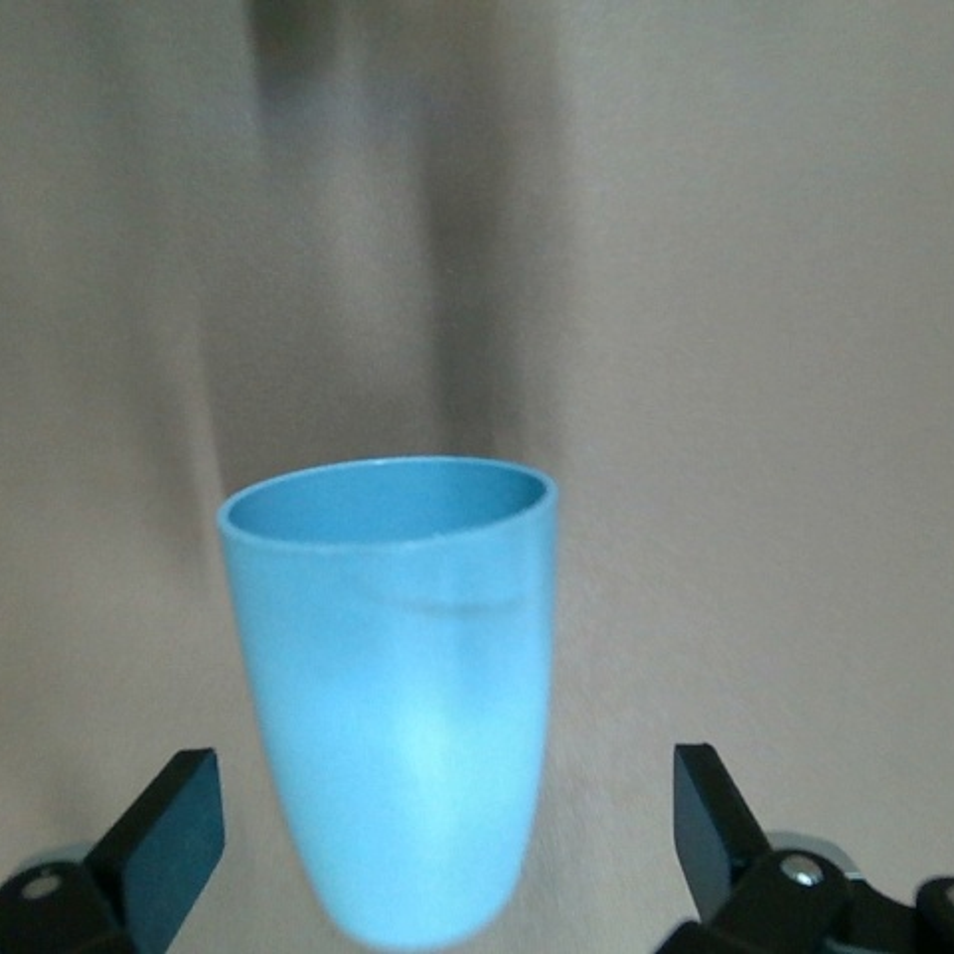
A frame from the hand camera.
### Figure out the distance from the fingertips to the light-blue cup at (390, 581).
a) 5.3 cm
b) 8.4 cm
a) 5.3 cm

